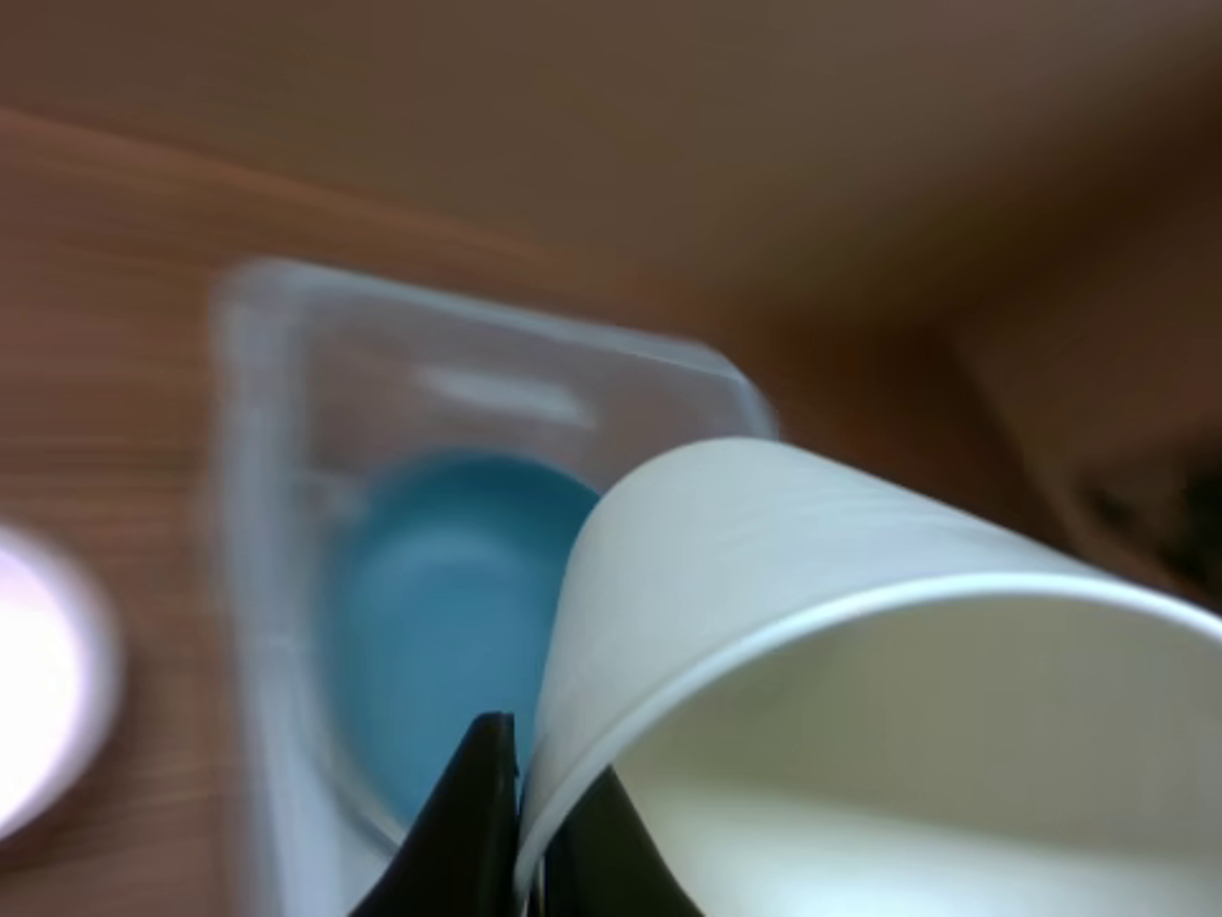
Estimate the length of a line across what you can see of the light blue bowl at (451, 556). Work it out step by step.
Actual size ≈ 16.4 cm
Edges: (389, 809), (484, 454)
Size in pixels = sqrt((484 - 389)^2 + (809 - 454)^2) = 367 px
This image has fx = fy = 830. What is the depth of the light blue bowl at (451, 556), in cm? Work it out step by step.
Depth = focal length * actual size / size in pixels = 830 * 16.4 / 367 = 37.1 cm
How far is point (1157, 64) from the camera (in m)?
0.631
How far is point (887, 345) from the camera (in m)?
0.900
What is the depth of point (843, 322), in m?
0.850
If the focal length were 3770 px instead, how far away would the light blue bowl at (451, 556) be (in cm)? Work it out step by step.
Depth = focal length * actual size / size in pixels = 3770 * 16.4 / 367 = 168.5 cm
